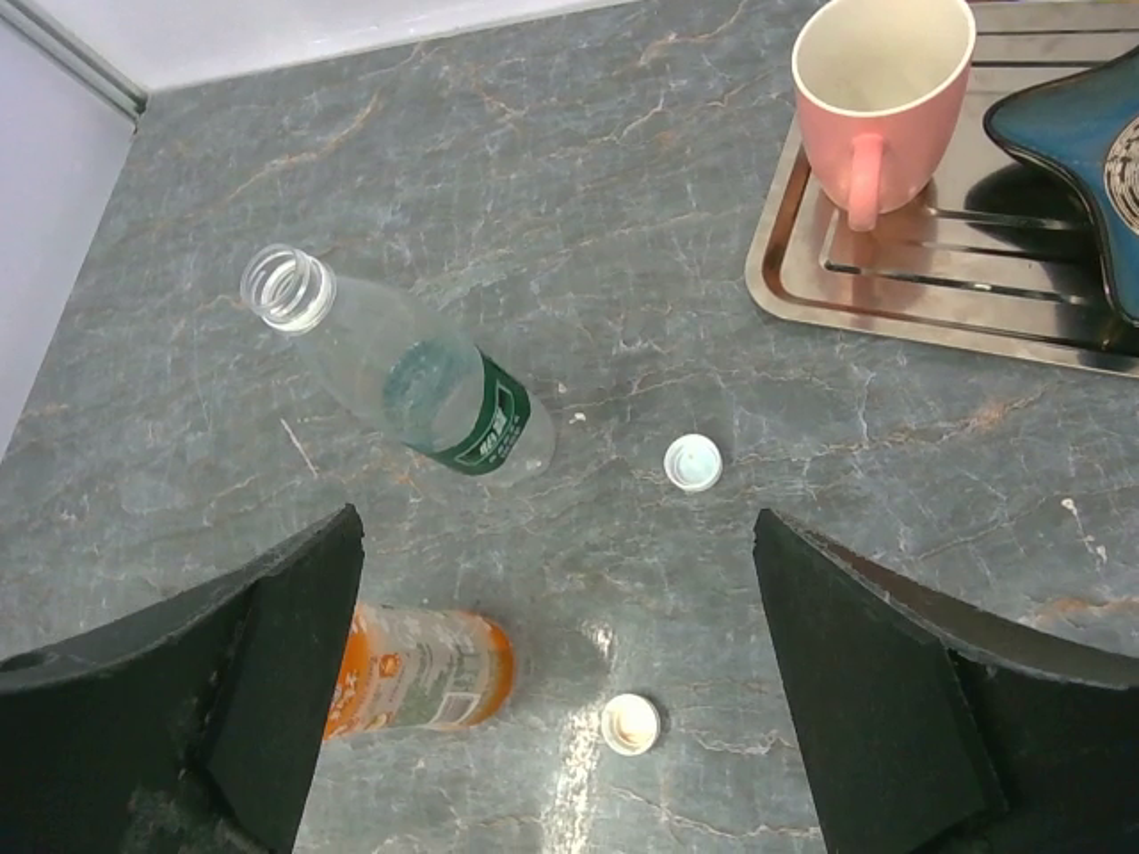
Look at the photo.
Q1. I need the 3D location of the bottle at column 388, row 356 in the camera's coordinate frame (x forward, y left, z up). What is it in cm?
A1. [30.2, 7.7, 3.1]

Q2. I need the 3D location of the pink mug in the camera's coordinate frame (x forward, y left, z up). What is it in cm?
A2. [36.9, -16.8, 19.4]

